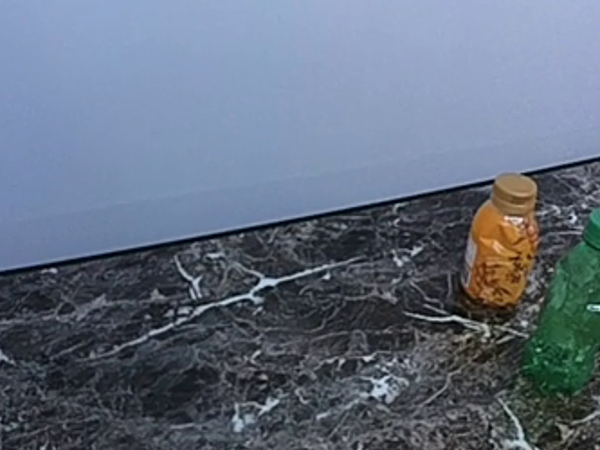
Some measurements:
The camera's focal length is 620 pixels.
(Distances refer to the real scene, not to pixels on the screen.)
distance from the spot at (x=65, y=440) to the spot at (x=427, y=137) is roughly 516 millimeters
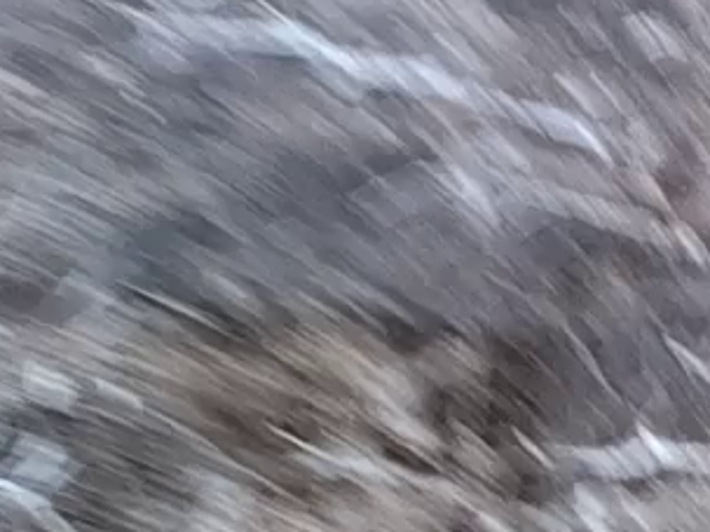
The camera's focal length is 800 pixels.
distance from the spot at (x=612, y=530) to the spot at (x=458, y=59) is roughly 238 millimeters
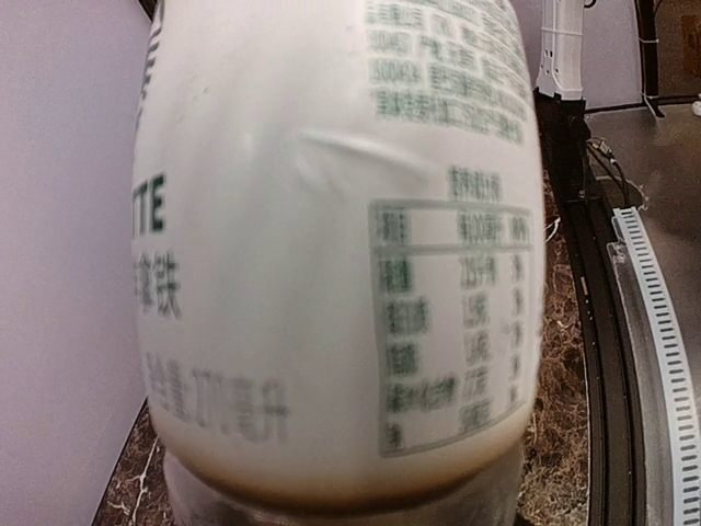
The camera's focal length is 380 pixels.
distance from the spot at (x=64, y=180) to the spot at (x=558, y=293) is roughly 805 millimeters
